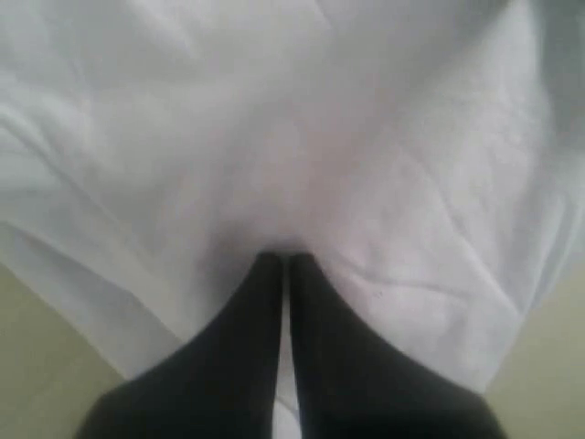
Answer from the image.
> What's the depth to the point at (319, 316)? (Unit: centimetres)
9 cm
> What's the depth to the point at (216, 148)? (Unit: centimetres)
13 cm
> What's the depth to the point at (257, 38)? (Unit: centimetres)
13 cm
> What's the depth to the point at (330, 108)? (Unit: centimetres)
15 cm
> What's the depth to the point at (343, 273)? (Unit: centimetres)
16 cm
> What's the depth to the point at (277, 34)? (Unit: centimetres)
14 cm
